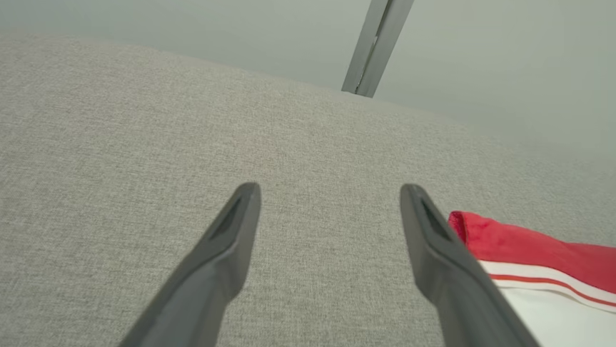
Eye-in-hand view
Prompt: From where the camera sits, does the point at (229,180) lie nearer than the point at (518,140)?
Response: Yes.

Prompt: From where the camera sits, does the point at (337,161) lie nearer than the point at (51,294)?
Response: No.

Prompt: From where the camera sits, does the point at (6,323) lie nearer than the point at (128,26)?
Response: Yes.

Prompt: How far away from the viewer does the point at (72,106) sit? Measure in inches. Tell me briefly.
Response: About 10.6 inches from the camera.

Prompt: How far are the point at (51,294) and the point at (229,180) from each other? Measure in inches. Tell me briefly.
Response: Looks like 4.7 inches.

